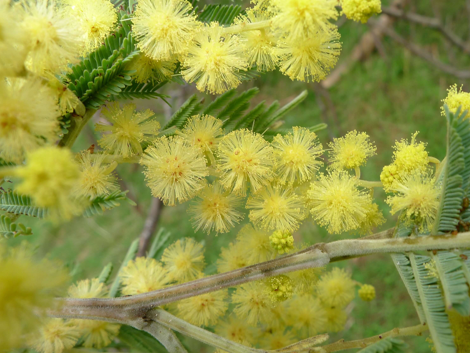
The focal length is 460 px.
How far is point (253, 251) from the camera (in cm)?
7.9
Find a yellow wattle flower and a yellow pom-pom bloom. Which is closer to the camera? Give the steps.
Yellow wattle flower: pixel (214, 60), depth ≈ 6.7 cm
Yellow pom-pom bloom: pixel (50, 180), depth ≈ 4.3 cm
Depths: 4.3 < 6.7
Closer: yellow pom-pom bloom
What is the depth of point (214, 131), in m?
0.071
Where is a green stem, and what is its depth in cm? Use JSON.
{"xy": [76, 128], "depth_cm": 6.4}
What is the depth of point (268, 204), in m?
0.071
